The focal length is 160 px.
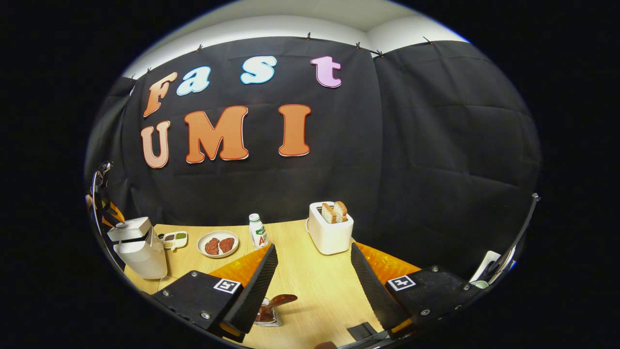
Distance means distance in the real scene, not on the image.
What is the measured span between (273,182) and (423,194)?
0.787 m

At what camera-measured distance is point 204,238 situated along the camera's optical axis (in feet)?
1.829

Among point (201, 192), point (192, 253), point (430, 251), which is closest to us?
point (192, 253)

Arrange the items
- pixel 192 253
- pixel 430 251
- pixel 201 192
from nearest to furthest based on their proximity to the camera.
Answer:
pixel 192 253 → pixel 430 251 → pixel 201 192

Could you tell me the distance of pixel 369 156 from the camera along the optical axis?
2.989 feet

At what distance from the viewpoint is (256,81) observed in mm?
633

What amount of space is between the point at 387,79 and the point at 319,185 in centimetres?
92.2

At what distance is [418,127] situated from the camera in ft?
2.065

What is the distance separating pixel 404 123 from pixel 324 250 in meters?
0.829

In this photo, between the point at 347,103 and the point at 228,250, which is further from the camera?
the point at 347,103

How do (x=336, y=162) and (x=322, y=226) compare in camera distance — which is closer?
(x=322, y=226)

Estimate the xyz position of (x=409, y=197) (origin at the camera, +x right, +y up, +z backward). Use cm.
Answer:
(52.8, -12.3, -71.2)

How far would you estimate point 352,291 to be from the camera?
330 mm

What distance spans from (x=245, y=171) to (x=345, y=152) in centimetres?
56.7

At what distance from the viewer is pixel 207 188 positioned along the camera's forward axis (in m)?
0.717

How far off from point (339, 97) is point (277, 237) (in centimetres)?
90.7

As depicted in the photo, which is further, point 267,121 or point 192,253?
point 267,121

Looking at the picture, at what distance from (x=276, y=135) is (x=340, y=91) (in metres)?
0.481

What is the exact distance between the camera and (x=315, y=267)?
17.88 inches

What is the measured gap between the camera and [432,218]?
56.3cm

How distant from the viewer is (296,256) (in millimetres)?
520

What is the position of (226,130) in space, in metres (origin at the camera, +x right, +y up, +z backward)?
(-0.428, 0.270, -0.664)

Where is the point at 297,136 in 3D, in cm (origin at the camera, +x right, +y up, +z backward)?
(-7.6, 23.7, -77.4)
